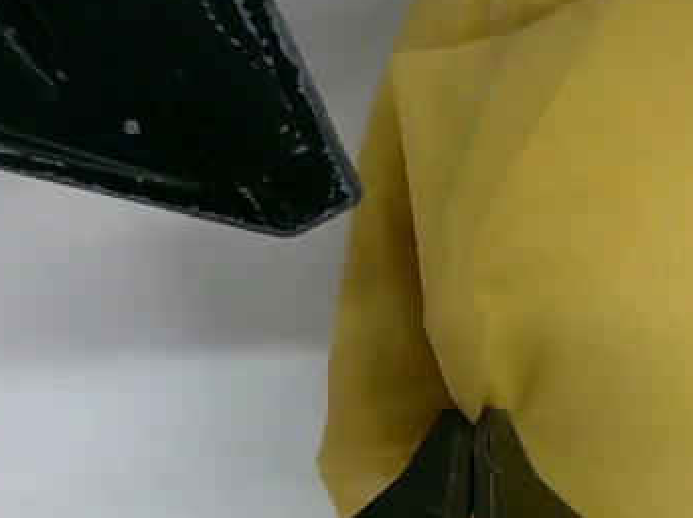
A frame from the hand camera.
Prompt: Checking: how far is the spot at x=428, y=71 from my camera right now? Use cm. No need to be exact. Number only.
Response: 15

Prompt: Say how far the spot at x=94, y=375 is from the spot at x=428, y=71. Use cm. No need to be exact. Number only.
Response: 15

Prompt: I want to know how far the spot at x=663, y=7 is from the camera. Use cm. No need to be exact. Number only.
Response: 15

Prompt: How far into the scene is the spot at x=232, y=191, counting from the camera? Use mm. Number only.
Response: 99

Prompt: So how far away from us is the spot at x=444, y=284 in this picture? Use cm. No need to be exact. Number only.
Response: 14

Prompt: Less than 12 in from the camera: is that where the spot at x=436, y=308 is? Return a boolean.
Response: true

